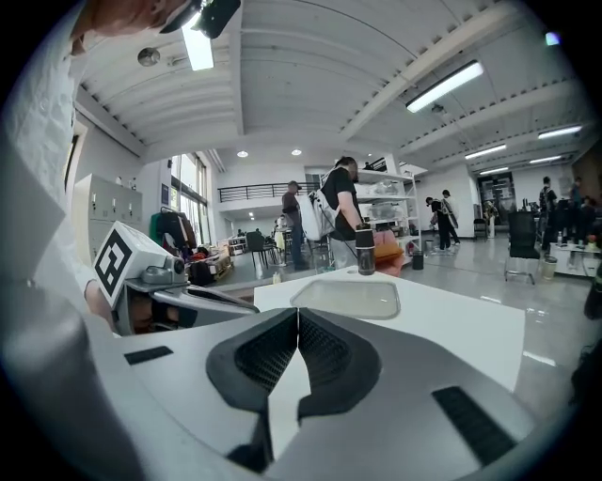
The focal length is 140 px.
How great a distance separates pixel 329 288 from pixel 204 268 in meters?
2.397

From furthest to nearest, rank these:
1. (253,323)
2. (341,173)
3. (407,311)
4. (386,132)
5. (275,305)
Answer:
(386,132), (341,173), (275,305), (407,311), (253,323)

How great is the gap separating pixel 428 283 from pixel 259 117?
381.2 cm

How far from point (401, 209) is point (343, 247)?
200.0 centimetres

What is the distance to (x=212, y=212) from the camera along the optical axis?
565.5 cm

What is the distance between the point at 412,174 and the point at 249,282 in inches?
153.64

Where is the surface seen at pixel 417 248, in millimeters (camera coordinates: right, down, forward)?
(2611, 201, 2659)

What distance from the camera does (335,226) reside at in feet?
3.562

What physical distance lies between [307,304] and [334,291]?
0.440 ft

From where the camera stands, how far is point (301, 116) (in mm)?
1979

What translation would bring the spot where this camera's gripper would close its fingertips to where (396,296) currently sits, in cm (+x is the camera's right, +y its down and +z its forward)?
(32.1, 13.3, 28.9)

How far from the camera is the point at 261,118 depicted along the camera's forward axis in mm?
1889

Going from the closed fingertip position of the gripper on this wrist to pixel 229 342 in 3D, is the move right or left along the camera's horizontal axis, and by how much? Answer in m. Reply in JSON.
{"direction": "left", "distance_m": 0.028}

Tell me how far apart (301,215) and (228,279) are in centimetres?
209.7

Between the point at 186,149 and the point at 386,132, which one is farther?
the point at 386,132

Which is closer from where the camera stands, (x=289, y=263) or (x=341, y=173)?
(x=341, y=173)

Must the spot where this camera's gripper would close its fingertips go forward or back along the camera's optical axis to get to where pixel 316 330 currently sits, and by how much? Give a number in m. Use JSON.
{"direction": "back", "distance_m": 0.025}

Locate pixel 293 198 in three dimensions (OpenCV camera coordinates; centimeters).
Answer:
(-11.4, -73.8, 250.7)

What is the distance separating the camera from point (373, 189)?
2.415 meters

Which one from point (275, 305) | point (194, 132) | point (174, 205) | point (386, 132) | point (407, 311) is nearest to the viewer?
point (407, 311)

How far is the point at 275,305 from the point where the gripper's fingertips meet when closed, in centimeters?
43.1

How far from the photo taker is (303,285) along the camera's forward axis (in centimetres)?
65.1

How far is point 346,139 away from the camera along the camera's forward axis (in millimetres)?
2455

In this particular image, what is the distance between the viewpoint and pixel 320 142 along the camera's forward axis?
7.966 ft

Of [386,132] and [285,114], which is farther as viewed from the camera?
[386,132]

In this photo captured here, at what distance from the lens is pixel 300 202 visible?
1.167 meters

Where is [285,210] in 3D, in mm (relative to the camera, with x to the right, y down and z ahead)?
(-263, -510, 2492)
